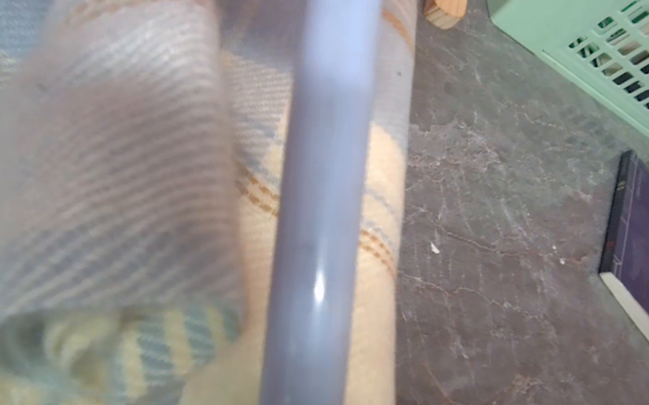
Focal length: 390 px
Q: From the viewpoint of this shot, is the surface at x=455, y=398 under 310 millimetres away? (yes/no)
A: yes
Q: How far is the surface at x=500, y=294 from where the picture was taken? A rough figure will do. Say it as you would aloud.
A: two hundred thirty-three millimetres
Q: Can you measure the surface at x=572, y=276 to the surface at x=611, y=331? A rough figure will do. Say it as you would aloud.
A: forty-nine millimetres
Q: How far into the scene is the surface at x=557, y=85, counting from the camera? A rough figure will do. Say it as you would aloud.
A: three hundred ninety-nine millimetres
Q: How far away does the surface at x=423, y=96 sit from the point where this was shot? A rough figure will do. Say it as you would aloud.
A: two hundred sixty-seven millimetres
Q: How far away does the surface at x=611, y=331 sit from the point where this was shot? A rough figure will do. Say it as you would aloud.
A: two hundred eighty-six millimetres
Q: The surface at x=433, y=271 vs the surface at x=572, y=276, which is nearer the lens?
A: the surface at x=433, y=271
